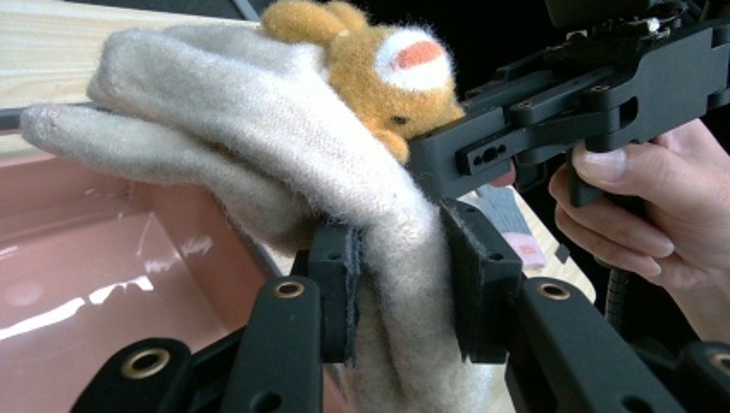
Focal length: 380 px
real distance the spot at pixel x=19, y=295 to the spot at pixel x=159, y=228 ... 86 mm
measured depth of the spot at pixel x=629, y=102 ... 120 mm
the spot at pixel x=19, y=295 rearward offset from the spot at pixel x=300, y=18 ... 102 mm
